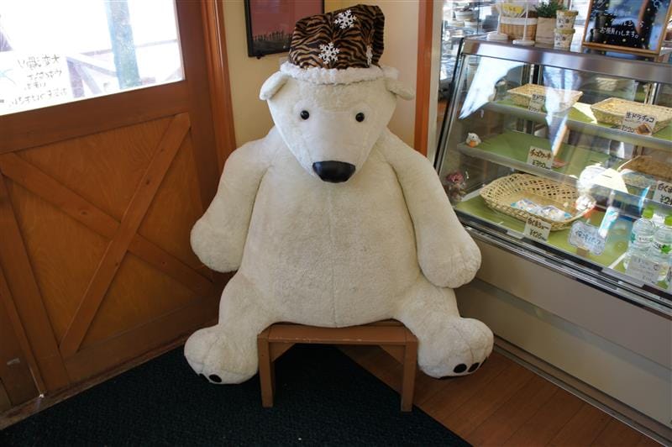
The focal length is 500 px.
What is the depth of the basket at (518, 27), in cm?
209.0
